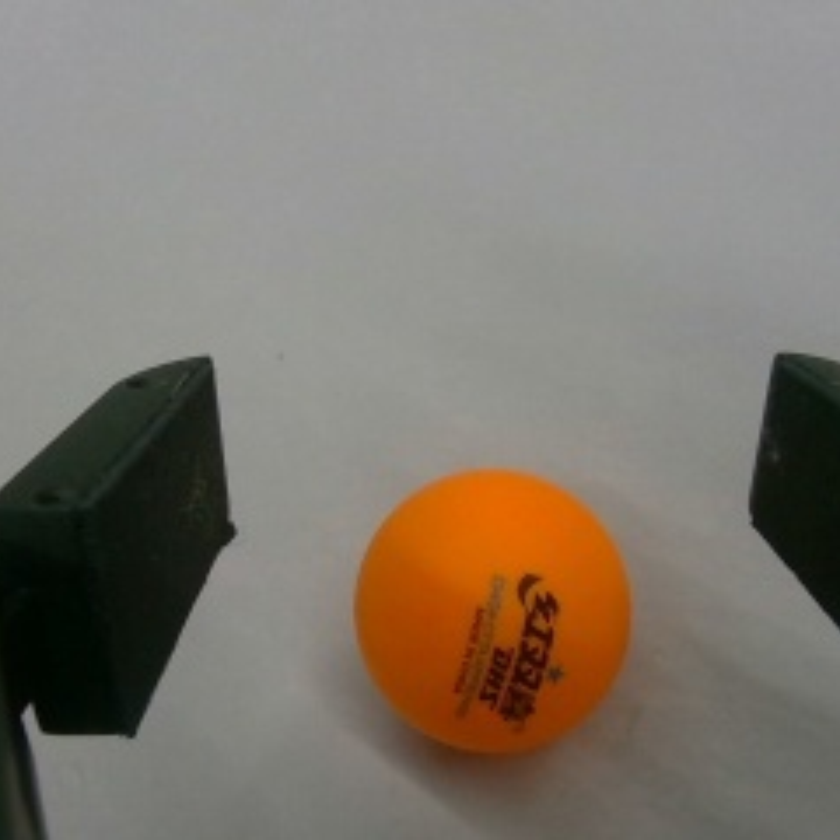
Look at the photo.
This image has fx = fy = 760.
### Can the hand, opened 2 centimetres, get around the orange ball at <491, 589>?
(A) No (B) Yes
A

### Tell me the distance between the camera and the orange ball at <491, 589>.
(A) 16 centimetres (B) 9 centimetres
B

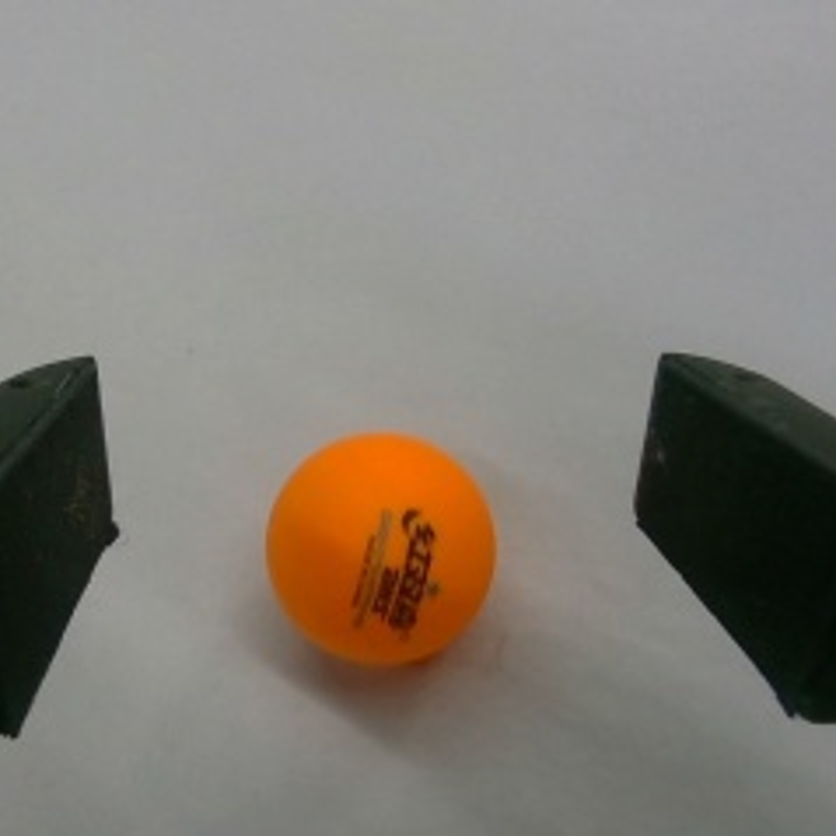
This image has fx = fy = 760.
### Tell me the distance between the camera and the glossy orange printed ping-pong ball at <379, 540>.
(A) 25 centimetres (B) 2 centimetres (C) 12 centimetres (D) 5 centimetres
C

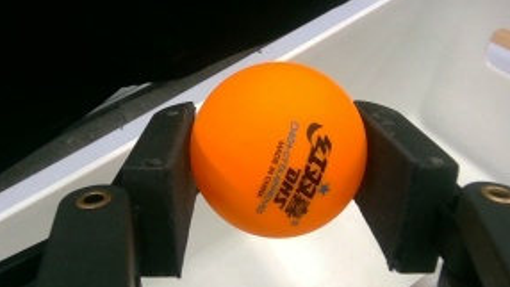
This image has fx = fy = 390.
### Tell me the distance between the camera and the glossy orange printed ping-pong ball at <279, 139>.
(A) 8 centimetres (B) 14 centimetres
A

